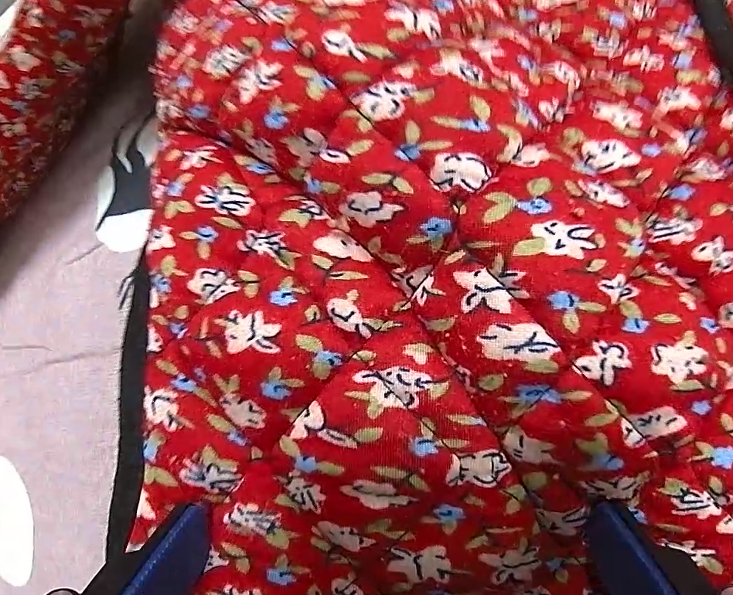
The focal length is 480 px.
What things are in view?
A red floral quilted garment with black trim lies on a pale grey patterned cloth, with two dark blue gripper tips at the bottom edge.
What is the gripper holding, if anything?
The gripper doesn't appear to be holding anything; its fingers are apart over the red floral fabric.
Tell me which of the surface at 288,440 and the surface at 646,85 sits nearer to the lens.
the surface at 288,440
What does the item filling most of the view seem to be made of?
Quilted, padded fabric
